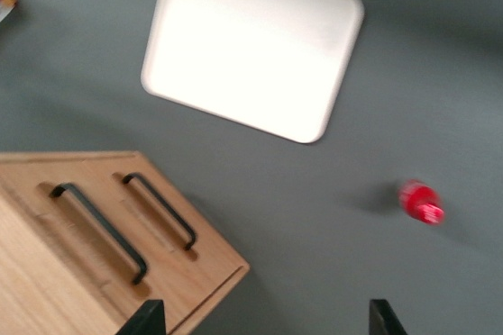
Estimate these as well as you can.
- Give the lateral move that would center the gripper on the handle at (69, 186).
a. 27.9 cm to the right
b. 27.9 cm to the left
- b
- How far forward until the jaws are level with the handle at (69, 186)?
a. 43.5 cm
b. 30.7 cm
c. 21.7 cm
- b
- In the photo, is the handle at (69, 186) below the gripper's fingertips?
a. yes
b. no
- b
